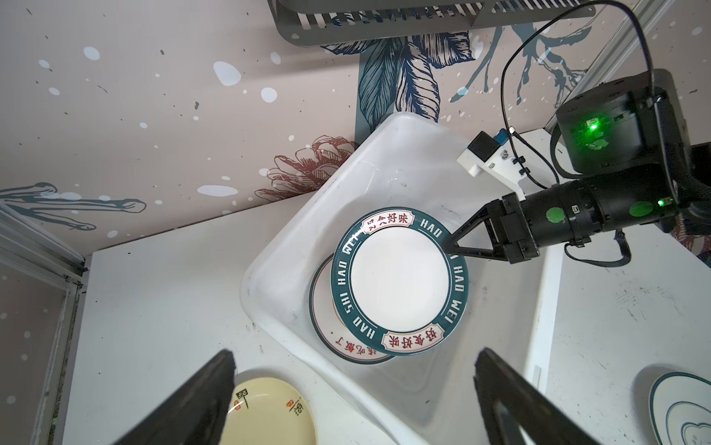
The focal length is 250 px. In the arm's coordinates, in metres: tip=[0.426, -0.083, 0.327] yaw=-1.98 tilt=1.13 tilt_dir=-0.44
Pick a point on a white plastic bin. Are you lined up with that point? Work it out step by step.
White plastic bin: at (416, 394)
Spot straight below the gripper: (337, 408)
Gap right in the picture ≈ 0.110 m
Gap up in the picture ≈ 0.014 m
Picture right, in the arm's axes = (cos(yaw), sin(yaw)) = (cos(-1.98), sin(-1.98)) = (-0.398, -0.917)
Picture up, in the arm's axes = (-sin(yaw), cos(yaw)) = (0.917, -0.398)
Move = gap right × picture right + gap up × picture up = 0.110 × (-0.398, -0.917) + 0.014 × (0.917, -0.398) = (-0.031, -0.106) m
Target = tip + move = (0.426, -0.083) + (-0.031, -0.106) = (0.395, -0.189) m
Length of the move = √((-0.031)² + (-0.106)²) = 0.110 m
Lined up (within 0.02 m)? 0.110 ≥ 0.02, so no
